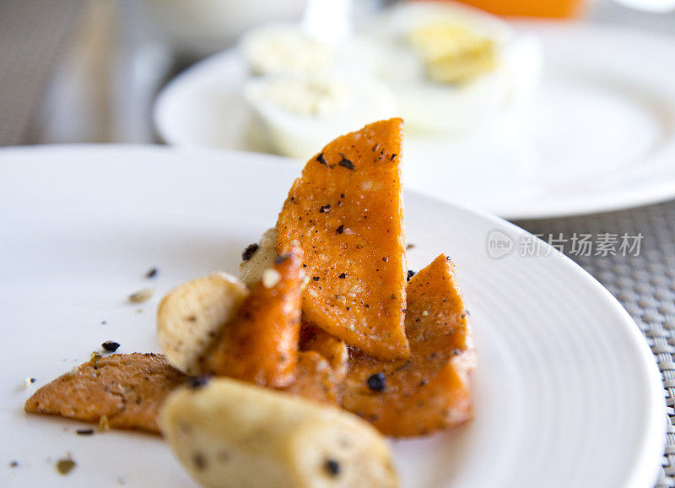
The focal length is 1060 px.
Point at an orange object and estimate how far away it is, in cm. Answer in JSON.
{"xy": [353, 240], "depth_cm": 23.9}
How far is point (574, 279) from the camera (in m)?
0.24
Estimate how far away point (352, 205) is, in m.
0.24
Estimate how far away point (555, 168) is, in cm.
34.6
